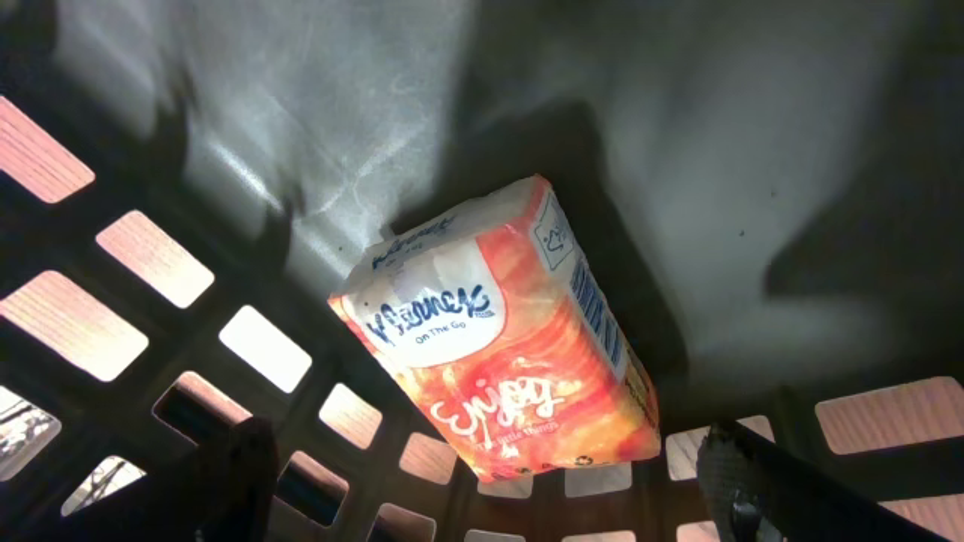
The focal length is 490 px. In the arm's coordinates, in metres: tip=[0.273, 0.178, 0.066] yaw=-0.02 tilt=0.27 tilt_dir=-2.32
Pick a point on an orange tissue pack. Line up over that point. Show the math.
Orange tissue pack: at (470, 303)
Where the gripper would land: (496, 370)
Gap right in the image ≈ -0.006 m
Gap up in the image ≈ 0.018 m
Image right, in the arm's axes = (cos(yaw), sin(yaw)) = (cos(-0.02), sin(-0.02)) = (1.000, -0.020)
Image up, in the arm's axes = (-sin(yaw), cos(yaw)) = (0.020, 1.000)
Move = gap right × image right + gap up × image up = -0.006 × (1.000, -0.020) + 0.018 × (0.020, 1.000) = (-0.006, 0.018) m
Target = tip + move = (0.273, 0.178) + (-0.006, 0.018) = (0.267, 0.196) m
Distance to move = √((-0.006)² + 0.018²) = 0.019 m
Lined up before moving (within 0.02 m)? 0.019 < 0.02, so yes
